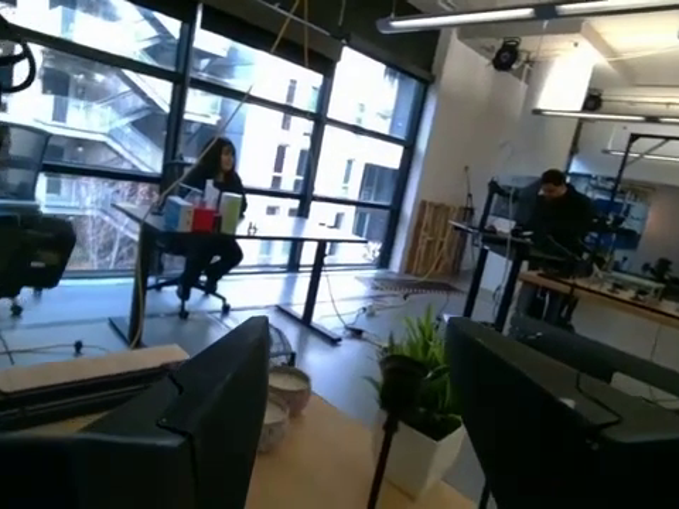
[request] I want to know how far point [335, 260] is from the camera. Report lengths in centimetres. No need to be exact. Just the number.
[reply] 499
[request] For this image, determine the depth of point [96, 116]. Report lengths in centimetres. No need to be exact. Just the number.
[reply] 339
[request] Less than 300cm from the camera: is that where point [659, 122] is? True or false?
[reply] False.
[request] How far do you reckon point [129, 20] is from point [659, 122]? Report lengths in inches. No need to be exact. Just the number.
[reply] 189
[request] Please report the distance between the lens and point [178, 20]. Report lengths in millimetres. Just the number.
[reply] 3563
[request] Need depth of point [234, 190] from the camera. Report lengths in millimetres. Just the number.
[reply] 3211
